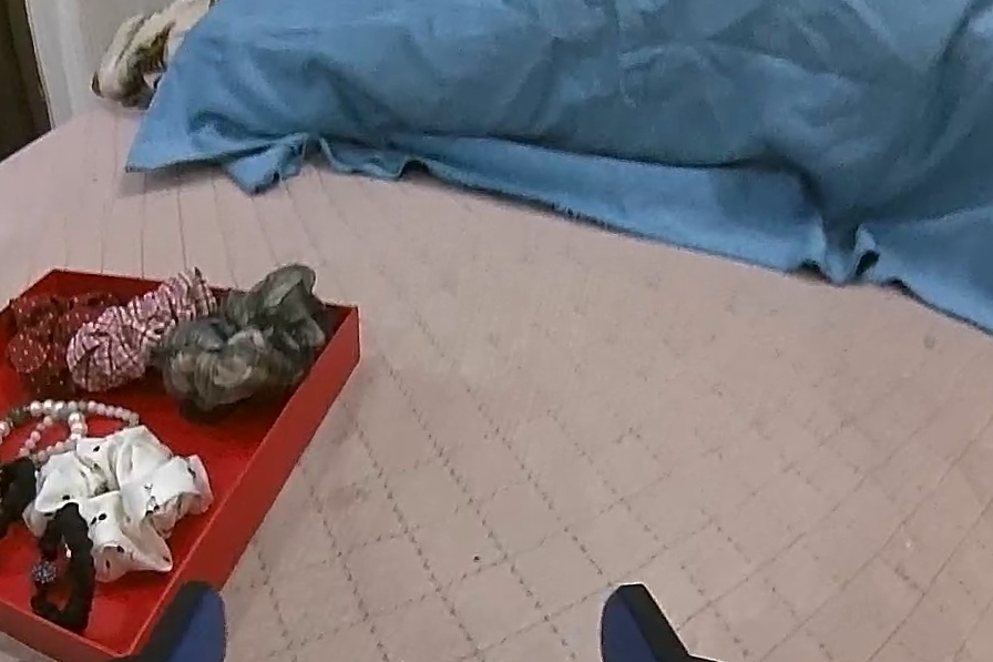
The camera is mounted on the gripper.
Find a red tray. Give the pixel, then the depth in cm.
(262, 472), 29 centimeters
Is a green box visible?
No.
what is distance of the blue sheet @ (646, 59) to the camera
A rough figure will do. Use a full sentence.
The depth of the blue sheet @ (646, 59) is 49 centimeters.
Point to a bed.
(646, 536)
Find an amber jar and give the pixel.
I don't see any amber jar in this image.
What depth does the camera see the red scrunchie @ (42, 331) at? A rough figure will do. Use a full sentence.
Looking through the camera, the red scrunchie @ (42, 331) is about 38 centimeters away.
